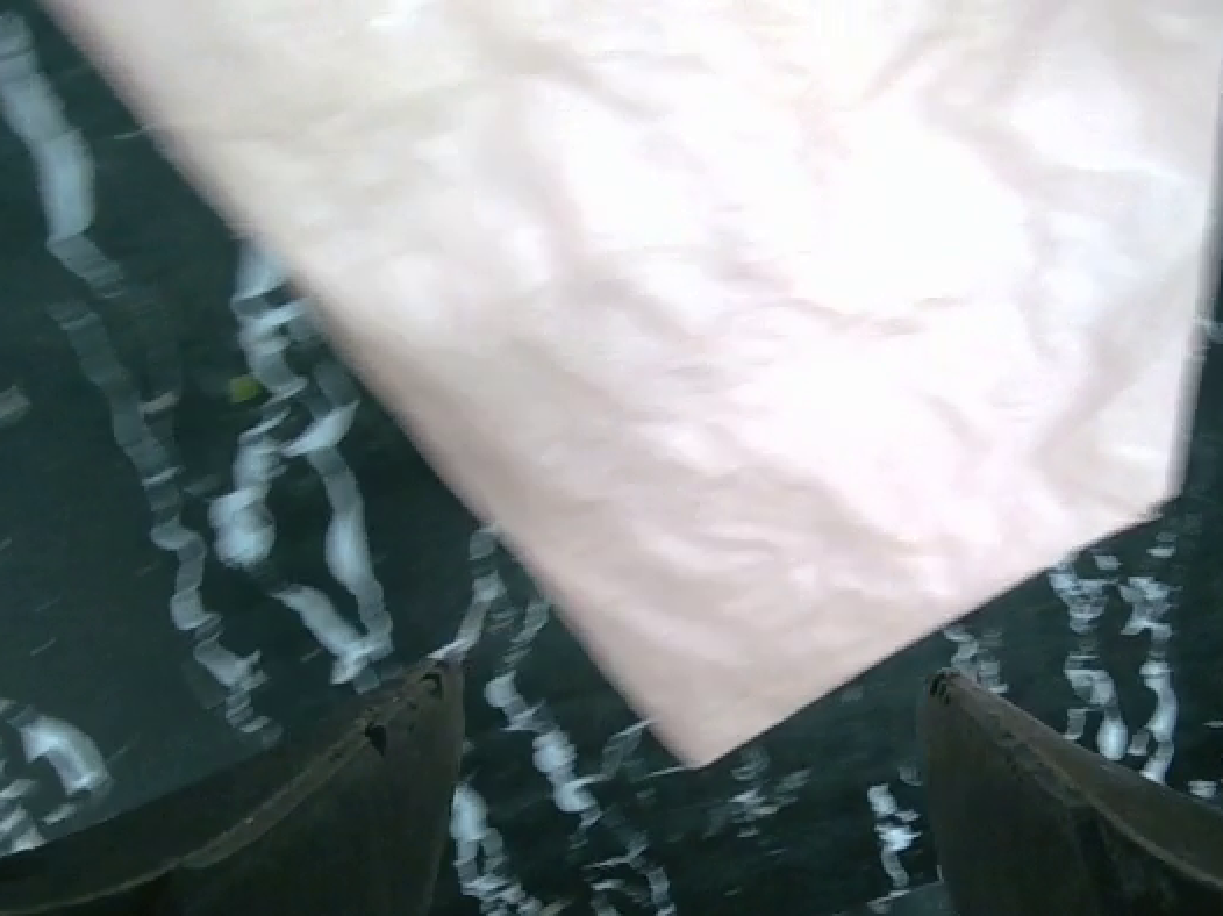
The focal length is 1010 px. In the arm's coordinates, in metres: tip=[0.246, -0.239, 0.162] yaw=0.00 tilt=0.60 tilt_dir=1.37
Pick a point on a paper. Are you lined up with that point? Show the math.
Paper: at (749, 261)
Going straight down, the gripper lands at: (631, 515)
Gap right in the image: about 0.029 m
Gap up in the image: about 0.062 m
Image right, in the arm's axes = (cos(yaw), sin(yaw)) = (cos(0.00), sin(0.00)) = (1.000, 0.000)
Image up, in the arm's axes = (-sin(yaw), cos(yaw)) = (0.000, 1.000)
Move = gap right * image right + gap up * image up = 0.029 * (1.000, 0.000) + 0.062 * (0.000, 1.000) = (0.029, 0.062) m
Goal = tip + move = (0.246, -0.239) + (0.029, 0.062) = (0.275, -0.177) m
Length of the move = sqrt(0.029^2 + 0.062^2) = 0.068 m
Lined up (within 0.02 m)? 0.068 >= 0.02, so no
